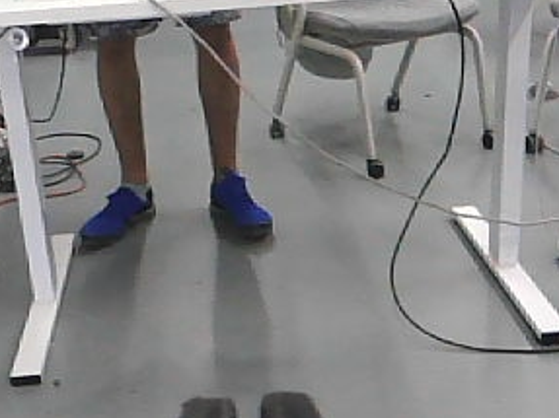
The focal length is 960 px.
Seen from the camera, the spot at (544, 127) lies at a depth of 3202mm.
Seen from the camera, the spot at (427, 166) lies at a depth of 2930mm.
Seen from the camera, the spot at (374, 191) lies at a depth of 2752mm.
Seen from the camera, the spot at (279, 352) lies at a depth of 1966mm.
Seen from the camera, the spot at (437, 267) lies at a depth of 2306mm.
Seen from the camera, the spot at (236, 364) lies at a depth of 1931mm.
